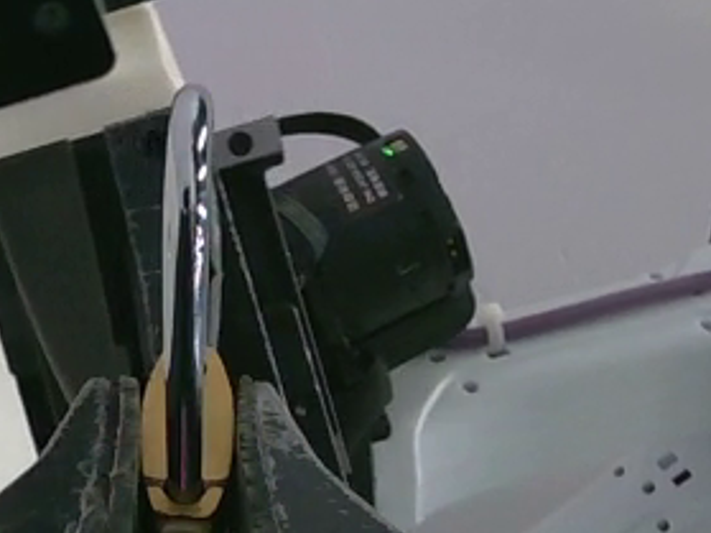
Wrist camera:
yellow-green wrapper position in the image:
Not in view
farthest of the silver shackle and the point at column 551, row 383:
The point at column 551, row 383
